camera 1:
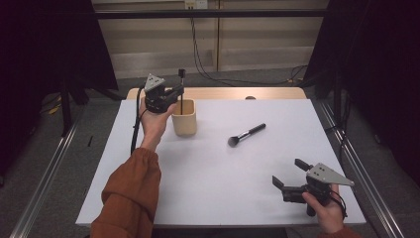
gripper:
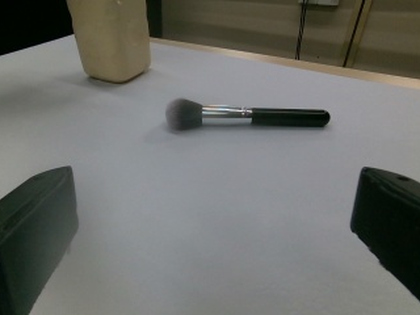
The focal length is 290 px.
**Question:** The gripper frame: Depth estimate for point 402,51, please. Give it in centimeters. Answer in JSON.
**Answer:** {"result_cm": 129.5}

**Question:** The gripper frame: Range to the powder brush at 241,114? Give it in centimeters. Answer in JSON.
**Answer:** {"result_cm": 29.2}

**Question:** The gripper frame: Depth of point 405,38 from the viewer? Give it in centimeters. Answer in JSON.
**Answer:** {"result_cm": 126.8}

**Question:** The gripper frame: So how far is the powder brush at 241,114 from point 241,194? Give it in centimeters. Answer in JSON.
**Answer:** {"result_cm": 10.2}

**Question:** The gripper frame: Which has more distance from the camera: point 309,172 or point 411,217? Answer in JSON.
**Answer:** {"result": "point 309,172"}

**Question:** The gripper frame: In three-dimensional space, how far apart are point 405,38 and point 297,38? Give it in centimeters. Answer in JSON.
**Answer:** {"result_cm": 43.4}

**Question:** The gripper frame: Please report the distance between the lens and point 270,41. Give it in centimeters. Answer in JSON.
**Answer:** {"result_cm": 148.1}

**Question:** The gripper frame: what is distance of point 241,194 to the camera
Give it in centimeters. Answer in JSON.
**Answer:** {"result_cm": 21.9}

